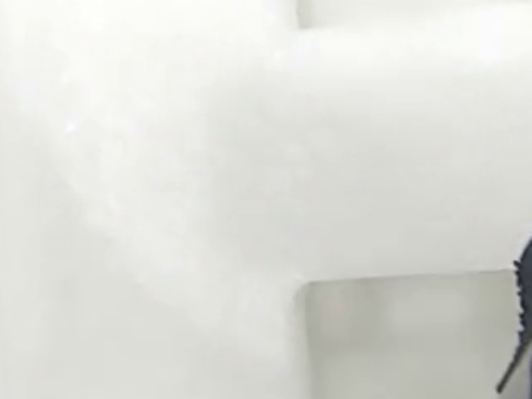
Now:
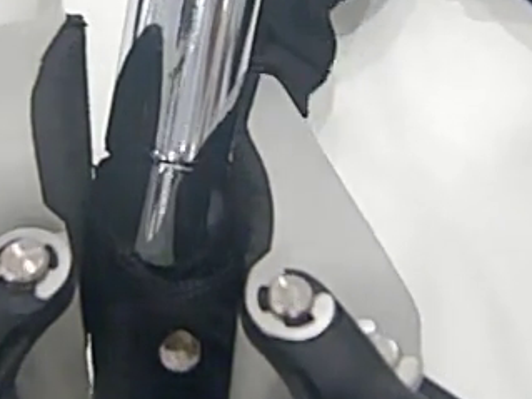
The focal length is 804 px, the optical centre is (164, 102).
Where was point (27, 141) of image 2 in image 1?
moved
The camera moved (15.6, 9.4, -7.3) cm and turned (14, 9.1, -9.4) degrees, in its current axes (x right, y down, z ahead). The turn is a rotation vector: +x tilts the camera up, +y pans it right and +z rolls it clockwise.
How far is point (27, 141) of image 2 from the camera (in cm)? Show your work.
Match in image 1: it moved, so can't triangulate
Depth by eye ~ 9.1 cm
